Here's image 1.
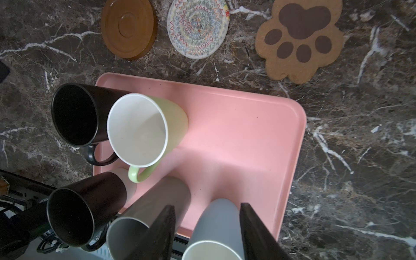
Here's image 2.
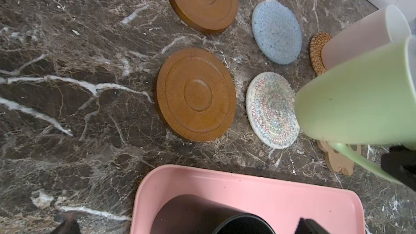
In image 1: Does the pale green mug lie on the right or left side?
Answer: left
